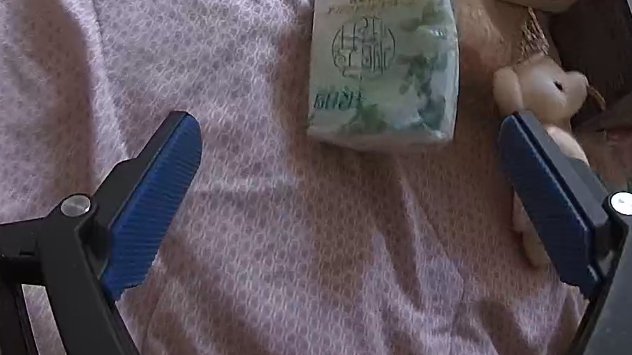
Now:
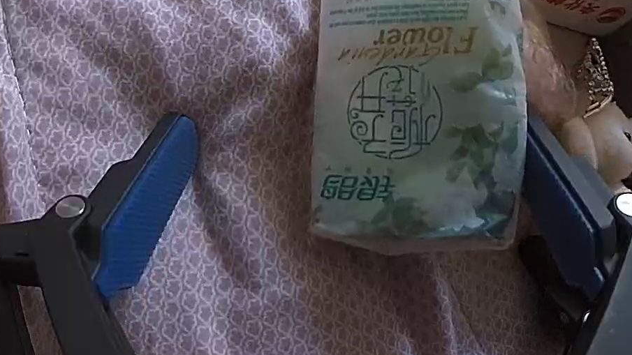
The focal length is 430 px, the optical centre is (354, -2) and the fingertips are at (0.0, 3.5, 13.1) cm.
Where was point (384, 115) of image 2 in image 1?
[357, 50]
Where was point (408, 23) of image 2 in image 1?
out of view
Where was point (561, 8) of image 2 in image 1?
out of view
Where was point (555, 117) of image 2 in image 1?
[490, 65]
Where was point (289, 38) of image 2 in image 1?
[292, 6]
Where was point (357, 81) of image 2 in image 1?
[339, 27]
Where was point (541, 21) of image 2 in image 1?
out of view
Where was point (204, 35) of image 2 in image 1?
out of view
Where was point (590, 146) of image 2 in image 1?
[516, 89]
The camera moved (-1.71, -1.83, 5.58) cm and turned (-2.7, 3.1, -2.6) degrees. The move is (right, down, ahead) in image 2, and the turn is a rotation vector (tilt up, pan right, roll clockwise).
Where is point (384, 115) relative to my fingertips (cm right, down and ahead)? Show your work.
In image 1: (357, 50)
Lens distortion: small
Corrected for the turn = (357, 50) rotated by (2.7, -3.1, 2.6) degrees = (332, 29)
Shift in y = 29 − 115 = -86 px
Pixels from centre = 29 − (-2) = 31 px
Depth = (focal length × move down − pixels from centre × move ahead) ÷ shift = (430 × (-1.83) − 31 × 5.58) ÷ (-86) = (-786.9 − 172.98) ÷ (-86) = -959.88 ÷ (-86) = 11.2 cm
Right of the camera = (x − centre x) × depth ÷ focal length = (384 − 354) × 11.2 ÷ 430 = 0.8 cm
Down from the camera = (y − centre y) × depth ÷ focal length = (115 − (-2)) × 11.2 ÷ 430 = 3.0 cm
From the fingertips = (right, down, depth) − fingertips = (0.8, 3.0, 11.2) − (0.0, 3.5, 13.1) = (0.8, -0.5, -1.9) cm
Is that point where the fingertips would close? yes
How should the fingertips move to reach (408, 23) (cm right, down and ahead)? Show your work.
In image 1: out of view, so can't triangulate
Estimated depth ≈ 11.1 cm
Right of the camera = (x − centre x) × depth ÷ focal length = (408 − 354) × 11.1 ÷ 430 = 1.4 cm
Down from the camera = (y − centre y) × depth ÷ focal length = (23 − (-2)) × 11.1 ÷ 430 = 0.6 cm
From the fingertips = (right, down, depth) − fingertips = (1.4, 0.6, 11.1) − (0.0, 3.5, 13.1) = (1.4, -2.9, -2.0) cm
Is that point where the fingertips would close? no
